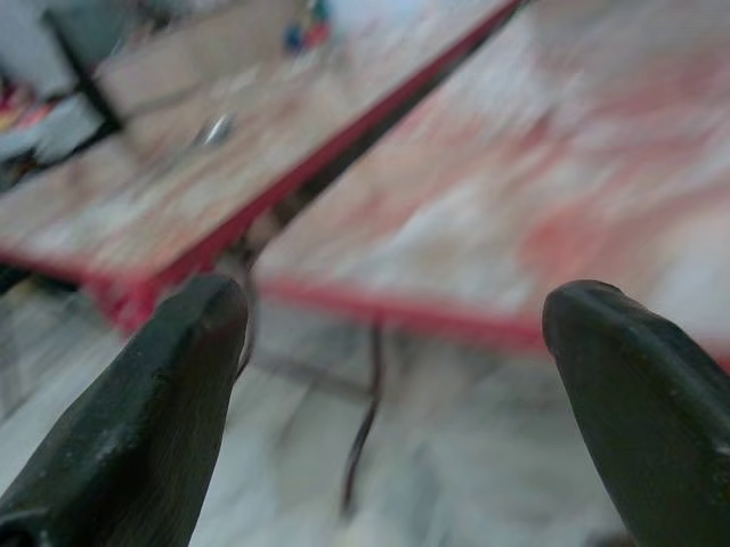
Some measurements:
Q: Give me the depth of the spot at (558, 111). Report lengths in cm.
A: The camera is 32.0 cm from the spot at (558, 111).
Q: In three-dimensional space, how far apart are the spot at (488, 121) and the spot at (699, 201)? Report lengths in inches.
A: Somewhere around 6.9 in.
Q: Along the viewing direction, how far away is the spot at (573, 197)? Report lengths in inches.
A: 9.1 in from the camera.
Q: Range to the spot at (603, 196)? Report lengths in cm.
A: Close to 22.5 cm.
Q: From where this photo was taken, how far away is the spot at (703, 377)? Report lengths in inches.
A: Around 2.5 in.
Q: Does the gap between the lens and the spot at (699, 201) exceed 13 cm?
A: yes
